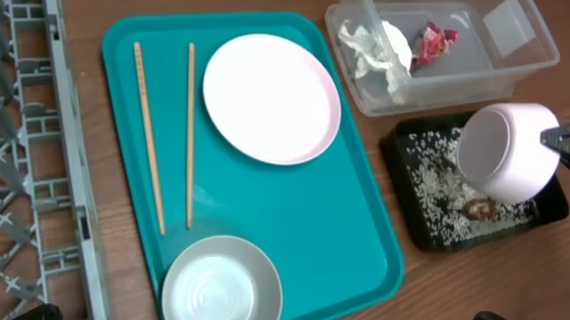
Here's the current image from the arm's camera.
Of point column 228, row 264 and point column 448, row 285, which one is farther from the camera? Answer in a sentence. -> Between point column 228, row 264 and point column 448, row 285, the one that lies farther from the camera is point column 448, row 285.
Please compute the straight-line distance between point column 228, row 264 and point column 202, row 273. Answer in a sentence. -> Measured in 3D, the distance from point column 228, row 264 to point column 202, row 273 is 0.03 metres.
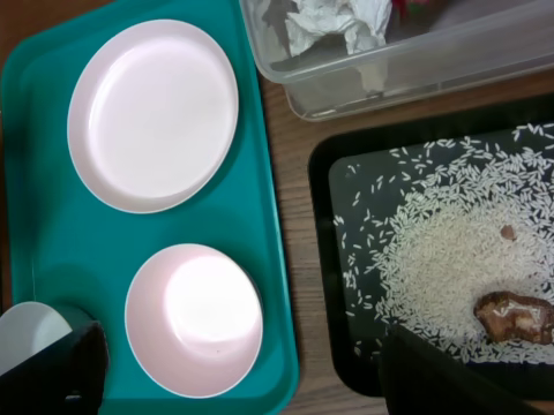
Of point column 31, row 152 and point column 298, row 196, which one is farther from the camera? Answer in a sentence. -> Between point column 31, row 152 and point column 298, row 196, the one that lies farther from the camera is point column 31, row 152.
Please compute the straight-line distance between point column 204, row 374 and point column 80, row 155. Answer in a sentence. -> Measured in 3D, the distance from point column 204, row 374 to point column 80, row 155 is 0.24 metres.
